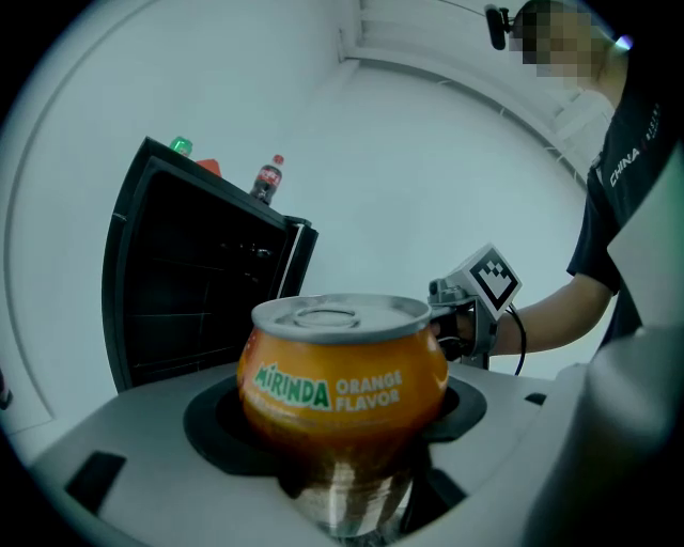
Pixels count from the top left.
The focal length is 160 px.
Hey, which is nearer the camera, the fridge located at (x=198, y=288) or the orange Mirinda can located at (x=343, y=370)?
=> the orange Mirinda can
